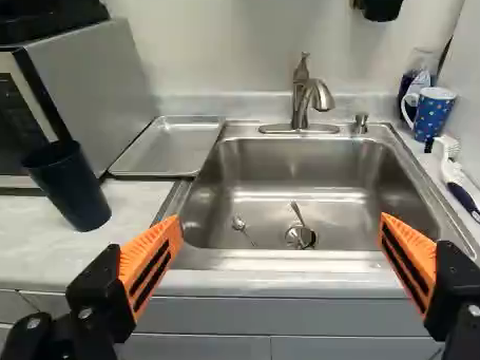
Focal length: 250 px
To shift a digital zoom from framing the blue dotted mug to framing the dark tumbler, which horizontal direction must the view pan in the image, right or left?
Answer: Left
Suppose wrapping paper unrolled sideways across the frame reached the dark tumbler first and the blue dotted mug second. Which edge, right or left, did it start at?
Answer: Left
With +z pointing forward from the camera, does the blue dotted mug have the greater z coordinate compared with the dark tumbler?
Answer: Yes
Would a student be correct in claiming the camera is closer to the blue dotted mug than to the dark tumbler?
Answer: No
